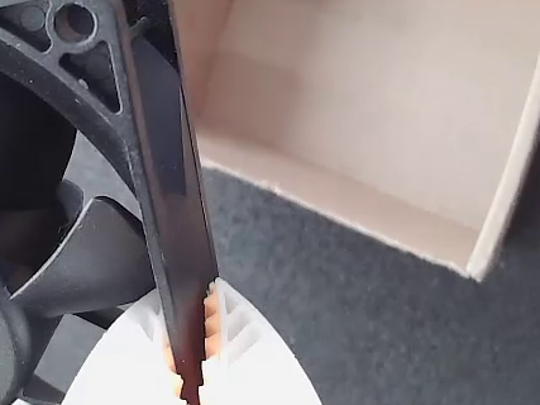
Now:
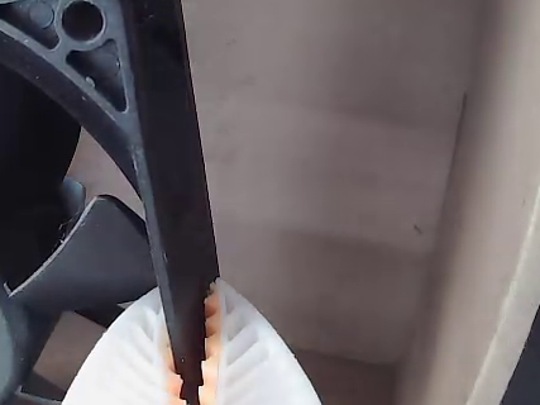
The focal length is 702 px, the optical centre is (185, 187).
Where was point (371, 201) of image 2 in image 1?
[486, 119]
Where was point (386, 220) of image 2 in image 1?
[493, 132]
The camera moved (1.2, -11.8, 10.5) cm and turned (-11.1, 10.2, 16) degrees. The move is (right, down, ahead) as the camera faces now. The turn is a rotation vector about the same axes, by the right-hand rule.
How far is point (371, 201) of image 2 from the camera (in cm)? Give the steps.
Same point in image 1: (486, 119)
Lens distortion: too large to triangulate
Estimated depth ≈ 18.3 cm
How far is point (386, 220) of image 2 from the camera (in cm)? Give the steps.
Same point in image 1: (493, 132)
Lens distortion: too large to triangulate
Estimated depth ≈ 18.3 cm
